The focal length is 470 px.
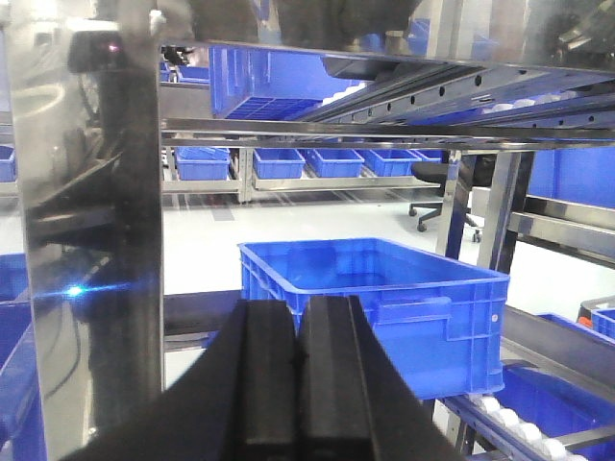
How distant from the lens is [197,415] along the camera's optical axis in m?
0.073

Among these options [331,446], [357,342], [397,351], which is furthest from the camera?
[397,351]

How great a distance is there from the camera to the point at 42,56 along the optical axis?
0.557 ft

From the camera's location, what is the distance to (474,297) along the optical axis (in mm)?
644

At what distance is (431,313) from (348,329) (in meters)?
0.557

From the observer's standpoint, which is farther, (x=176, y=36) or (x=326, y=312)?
(x=176, y=36)

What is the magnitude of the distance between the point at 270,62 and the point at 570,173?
2.304 ft

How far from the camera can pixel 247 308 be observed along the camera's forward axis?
0.371ft

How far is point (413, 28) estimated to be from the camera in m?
0.238

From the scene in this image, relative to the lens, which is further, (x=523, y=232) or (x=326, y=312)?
(x=523, y=232)

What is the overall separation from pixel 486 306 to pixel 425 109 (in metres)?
0.300

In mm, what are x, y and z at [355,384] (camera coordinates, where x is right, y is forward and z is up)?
(10, 84, -31)

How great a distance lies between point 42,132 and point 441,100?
38.9cm

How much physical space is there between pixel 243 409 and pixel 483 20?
0.236 metres

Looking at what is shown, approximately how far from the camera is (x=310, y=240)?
982mm

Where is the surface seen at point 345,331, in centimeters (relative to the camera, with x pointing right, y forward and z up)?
(1.0, 10.1, -2.6)

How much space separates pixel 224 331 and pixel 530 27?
0.244 m

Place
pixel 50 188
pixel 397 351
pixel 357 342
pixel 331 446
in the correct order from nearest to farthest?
pixel 331 446, pixel 357 342, pixel 50 188, pixel 397 351

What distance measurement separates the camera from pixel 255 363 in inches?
3.68

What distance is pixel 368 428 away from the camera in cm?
7.3

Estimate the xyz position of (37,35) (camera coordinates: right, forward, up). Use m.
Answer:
(-0.087, 0.160, 0.058)

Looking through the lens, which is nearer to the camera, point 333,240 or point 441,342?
point 441,342

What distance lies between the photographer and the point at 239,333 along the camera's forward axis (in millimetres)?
102
